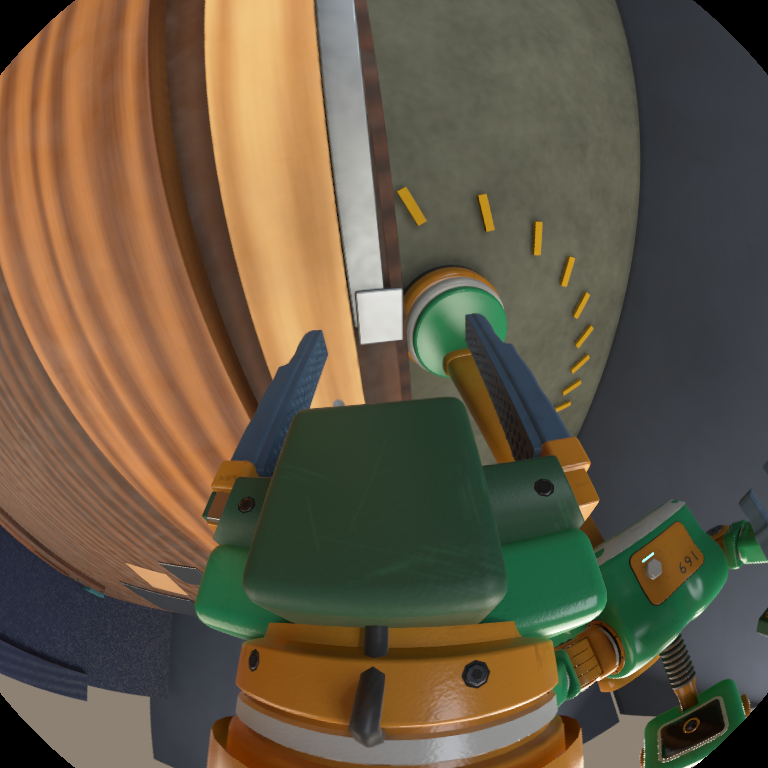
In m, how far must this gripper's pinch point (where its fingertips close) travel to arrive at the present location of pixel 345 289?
0.076

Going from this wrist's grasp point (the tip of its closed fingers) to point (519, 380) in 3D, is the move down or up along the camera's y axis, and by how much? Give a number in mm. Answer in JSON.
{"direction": "down", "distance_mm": 27}

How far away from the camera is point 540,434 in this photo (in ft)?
0.260

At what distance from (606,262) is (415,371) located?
1.107 metres

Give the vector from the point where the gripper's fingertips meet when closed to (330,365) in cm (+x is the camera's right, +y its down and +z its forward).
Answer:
(-5.3, 1.2, 9.0)

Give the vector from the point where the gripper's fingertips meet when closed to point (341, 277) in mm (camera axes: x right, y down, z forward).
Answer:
(-38, -52, 45)

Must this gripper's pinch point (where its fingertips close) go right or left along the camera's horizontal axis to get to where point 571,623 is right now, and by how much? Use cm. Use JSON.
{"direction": "right", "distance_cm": 2.6}

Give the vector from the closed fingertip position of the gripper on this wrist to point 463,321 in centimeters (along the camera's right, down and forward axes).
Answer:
(25.7, -17.8, 77.8)

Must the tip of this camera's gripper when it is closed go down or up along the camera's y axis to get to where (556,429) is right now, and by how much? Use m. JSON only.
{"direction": "down", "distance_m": 0.042}

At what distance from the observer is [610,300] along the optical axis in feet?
3.972

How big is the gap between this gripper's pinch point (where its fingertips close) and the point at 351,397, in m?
0.127

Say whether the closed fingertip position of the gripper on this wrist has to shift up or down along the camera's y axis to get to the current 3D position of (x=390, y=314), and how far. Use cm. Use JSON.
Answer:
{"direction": "up", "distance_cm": 3.1}

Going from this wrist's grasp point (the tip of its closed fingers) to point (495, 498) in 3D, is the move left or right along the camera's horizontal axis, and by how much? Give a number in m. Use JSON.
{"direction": "right", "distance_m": 0.017}

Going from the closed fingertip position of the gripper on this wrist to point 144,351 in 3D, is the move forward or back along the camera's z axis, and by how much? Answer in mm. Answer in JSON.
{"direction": "forward", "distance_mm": 38}

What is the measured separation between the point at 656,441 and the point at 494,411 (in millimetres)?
1251

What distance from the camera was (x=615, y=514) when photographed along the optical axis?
144.0 centimetres

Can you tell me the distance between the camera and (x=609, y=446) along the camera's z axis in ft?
4.979

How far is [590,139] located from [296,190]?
4.551 feet

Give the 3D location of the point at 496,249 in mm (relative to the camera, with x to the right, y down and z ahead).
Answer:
(430, -514, 1002)

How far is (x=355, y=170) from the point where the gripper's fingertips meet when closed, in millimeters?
131
